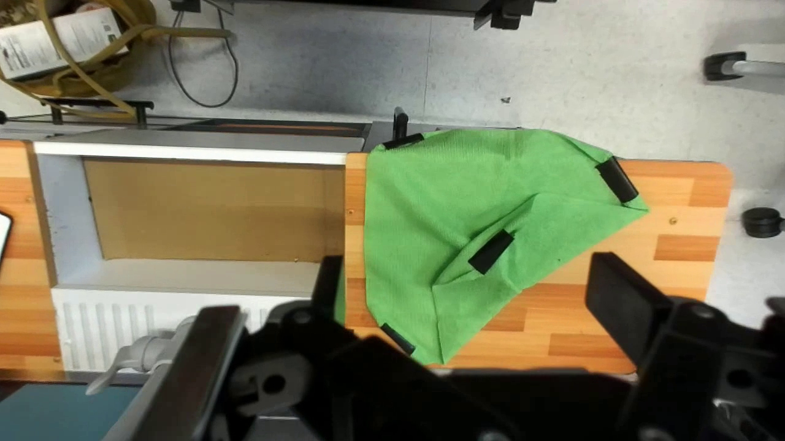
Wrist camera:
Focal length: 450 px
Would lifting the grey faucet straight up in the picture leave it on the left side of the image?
yes

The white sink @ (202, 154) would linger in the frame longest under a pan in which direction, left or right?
left

